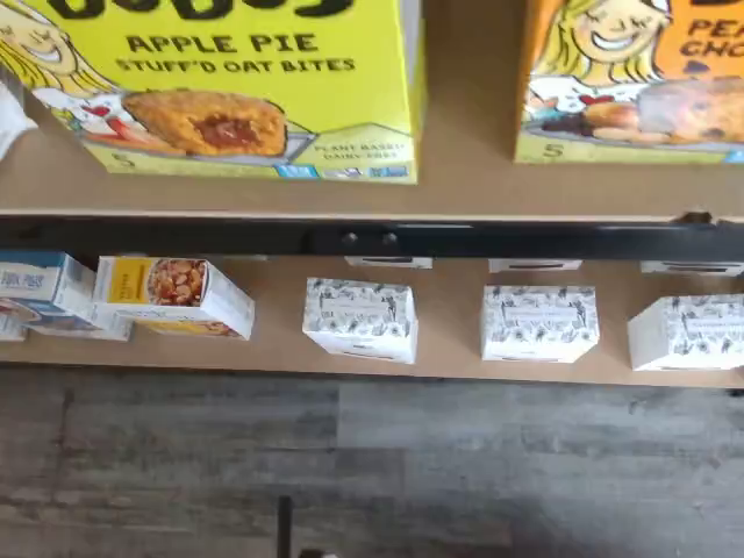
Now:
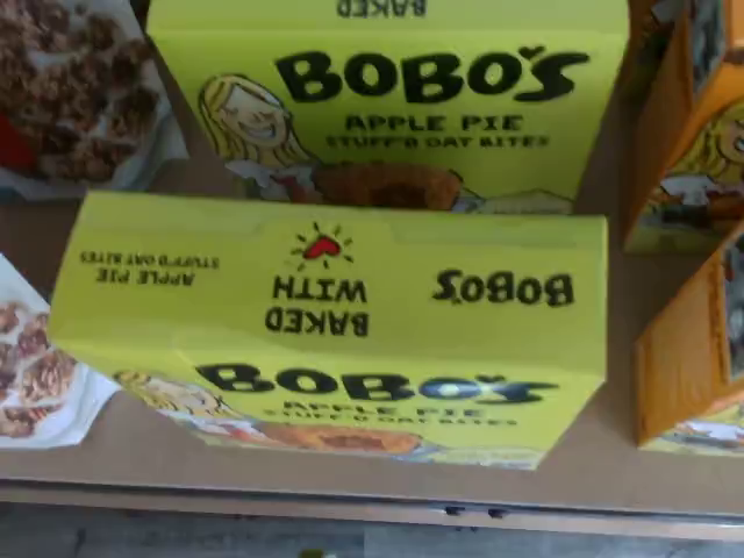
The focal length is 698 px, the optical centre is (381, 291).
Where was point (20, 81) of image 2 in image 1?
out of view
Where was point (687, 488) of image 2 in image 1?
[560, 197]
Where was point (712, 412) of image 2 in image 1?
[544, 54]
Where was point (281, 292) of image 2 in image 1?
out of view
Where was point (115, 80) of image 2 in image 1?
out of view
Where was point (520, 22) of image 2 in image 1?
out of view
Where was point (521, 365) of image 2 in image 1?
out of view
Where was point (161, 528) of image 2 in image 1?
[145, 387]
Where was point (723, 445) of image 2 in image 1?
[583, 133]
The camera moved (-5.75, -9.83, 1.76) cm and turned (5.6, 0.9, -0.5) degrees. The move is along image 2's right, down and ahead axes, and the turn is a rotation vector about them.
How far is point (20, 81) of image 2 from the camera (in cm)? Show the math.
Same point in image 1: out of view, so can't triangulate
Depth ≈ 30.4 cm
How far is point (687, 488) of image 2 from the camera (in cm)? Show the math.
Same point in image 1: (560, 197)
Lens distortion: small
Corrected for the turn = (560, 197) rotated by (-5.6, -0.9, 0.5) degrees = (547, 267)
Disparity in y = 267 − 488 = -221 px
Pixels from centre = 267 − 291 = -24 px
Depth = (focal length × move down − pixels from centre × move ahead) ÷ disparity = (698 × (-9.83) − (-24) × 1.76) ÷ (-221) = (-6861.34 − (-42.24)) ÷ (-221) = -6819.1 ÷ (-221) = 30.9 cm
